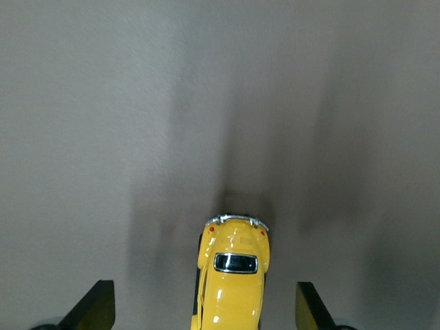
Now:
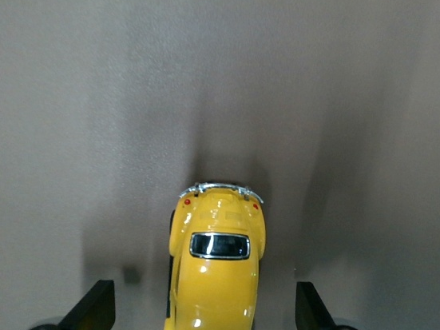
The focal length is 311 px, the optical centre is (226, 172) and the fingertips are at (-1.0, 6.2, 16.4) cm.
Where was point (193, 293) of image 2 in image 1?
[215, 297]
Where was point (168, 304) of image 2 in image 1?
[196, 304]
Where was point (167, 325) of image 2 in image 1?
[194, 320]
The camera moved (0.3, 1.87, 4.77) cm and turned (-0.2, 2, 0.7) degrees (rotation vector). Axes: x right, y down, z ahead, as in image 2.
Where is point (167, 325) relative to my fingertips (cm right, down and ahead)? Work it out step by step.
In image 1: (194, 320)
Lens distortion: small
With the camera's turn undone = (194, 320) rotated by (0.2, -2, -0.7) degrees = (185, 320)
Disparity in x = 185 - 167 = 18 px
Pixels from centre = 185 - 226 = -41 px
Depth = (focal length · move right - pixels from centre · move ahead) / disparity = (311 · 0.3 - (-41) · 4.77) / 18 = (93.3 - (-195.57)) / 18 = 288.87 / 18 = 16.0 cm
Right of the camera = (x - centre x) · depth / focal length = (167 - 226) · 16.0 / 311 = -3.0 cm
Down from the camera = (y - centre y) · depth / focal length = (325 - 172) · 16.0 / 311 = 7.9 cm
From the fingertips = (right, down, depth) - fingertips = (-3.0, 7.9, 16.0) - (-1.0, 6.2, 16.4) = (-2.0, 1.7, -0.4) cm
Between the fingers? maybe
